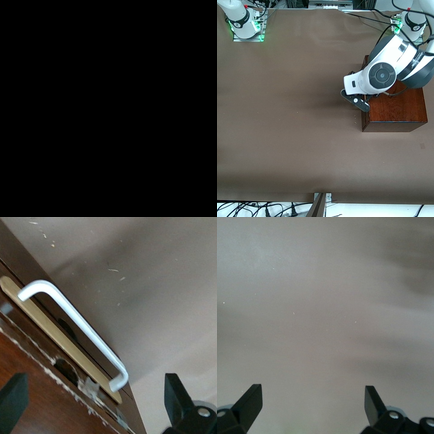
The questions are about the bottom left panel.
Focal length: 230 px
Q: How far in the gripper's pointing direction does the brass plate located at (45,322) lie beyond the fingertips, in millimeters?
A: 75mm forward.
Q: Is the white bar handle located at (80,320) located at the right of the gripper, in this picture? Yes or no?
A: No.
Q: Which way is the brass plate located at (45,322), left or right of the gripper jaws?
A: The brass plate located at (45,322)? left.
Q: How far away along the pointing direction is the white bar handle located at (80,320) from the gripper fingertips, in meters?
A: It's 0.077m.
